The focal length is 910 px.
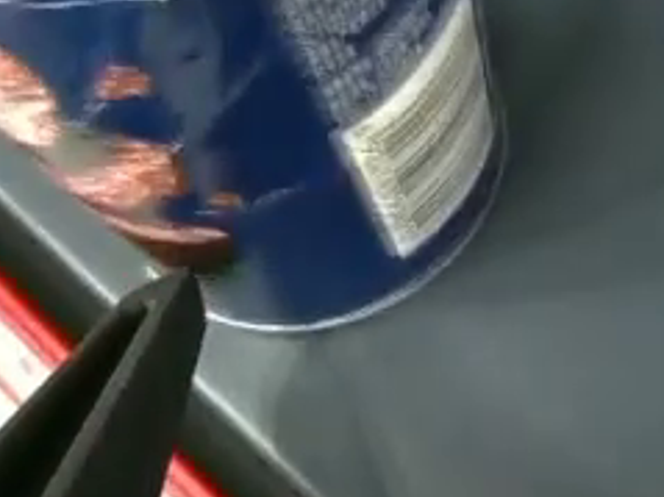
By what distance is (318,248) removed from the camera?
0.427 feet

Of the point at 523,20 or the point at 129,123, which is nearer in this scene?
the point at 129,123

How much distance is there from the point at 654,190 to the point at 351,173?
5.9 cm

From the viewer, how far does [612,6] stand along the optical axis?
167mm

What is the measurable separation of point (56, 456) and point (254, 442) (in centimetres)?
5.5

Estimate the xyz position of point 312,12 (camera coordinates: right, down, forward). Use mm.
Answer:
(-2, -23, 94)

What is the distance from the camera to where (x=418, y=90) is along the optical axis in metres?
0.113

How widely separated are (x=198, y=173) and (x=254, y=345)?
4.8 cm

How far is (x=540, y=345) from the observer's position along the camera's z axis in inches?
5.49

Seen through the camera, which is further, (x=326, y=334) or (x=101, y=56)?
(x=326, y=334)

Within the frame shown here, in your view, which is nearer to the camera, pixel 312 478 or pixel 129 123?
pixel 129 123

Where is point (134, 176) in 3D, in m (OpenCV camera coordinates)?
(-0.022, -0.008, 0.113)

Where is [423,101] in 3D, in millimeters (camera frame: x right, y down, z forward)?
(12, -18, 115)

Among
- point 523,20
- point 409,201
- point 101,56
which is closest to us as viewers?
point 101,56

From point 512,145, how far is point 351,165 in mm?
51

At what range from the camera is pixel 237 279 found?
13.8 centimetres

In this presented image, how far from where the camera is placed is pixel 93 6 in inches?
3.43

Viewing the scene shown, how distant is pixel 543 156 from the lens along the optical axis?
0.510 feet

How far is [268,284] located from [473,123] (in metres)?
0.038

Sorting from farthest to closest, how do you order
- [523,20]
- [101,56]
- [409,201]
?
[523,20]
[409,201]
[101,56]

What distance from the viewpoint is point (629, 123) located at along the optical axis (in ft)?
0.507

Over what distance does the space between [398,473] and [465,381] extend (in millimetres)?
17

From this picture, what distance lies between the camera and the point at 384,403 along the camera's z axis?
5.55 inches
